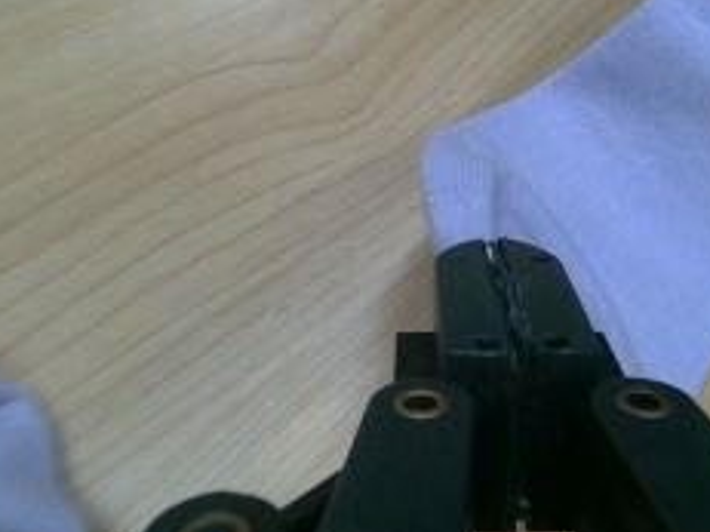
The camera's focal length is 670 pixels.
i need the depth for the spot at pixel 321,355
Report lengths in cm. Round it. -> It's roughly 16cm from the lens.
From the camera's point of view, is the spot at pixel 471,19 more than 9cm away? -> Yes.
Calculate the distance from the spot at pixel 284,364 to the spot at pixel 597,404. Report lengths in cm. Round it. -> I'd say 10cm.
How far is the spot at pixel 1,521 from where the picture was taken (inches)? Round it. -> Its depth is about 5in.
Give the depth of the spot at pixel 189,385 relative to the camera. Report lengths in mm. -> About 154mm from the camera.
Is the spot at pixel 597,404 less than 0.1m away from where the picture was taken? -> Yes.
